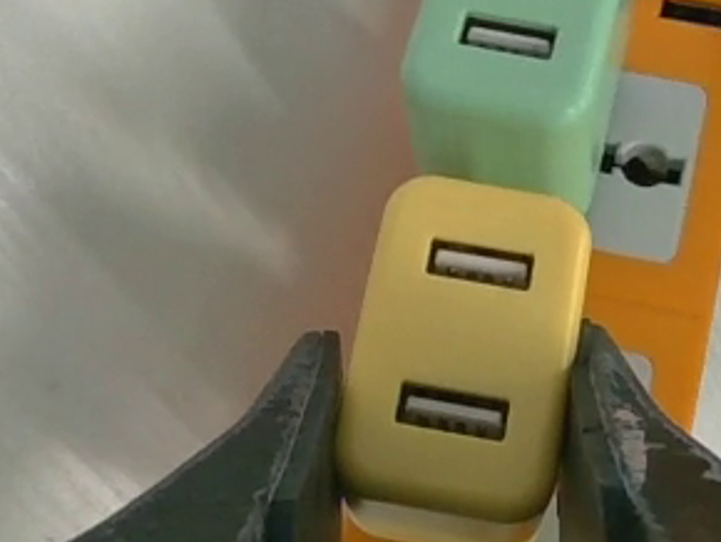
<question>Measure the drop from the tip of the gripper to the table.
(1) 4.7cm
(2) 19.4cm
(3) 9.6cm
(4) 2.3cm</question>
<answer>(1) 4.7cm</answer>
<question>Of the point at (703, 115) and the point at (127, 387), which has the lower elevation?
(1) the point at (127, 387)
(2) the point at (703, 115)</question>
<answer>(1) the point at (127, 387)</answer>
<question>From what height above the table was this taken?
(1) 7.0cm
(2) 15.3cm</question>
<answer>(2) 15.3cm</answer>
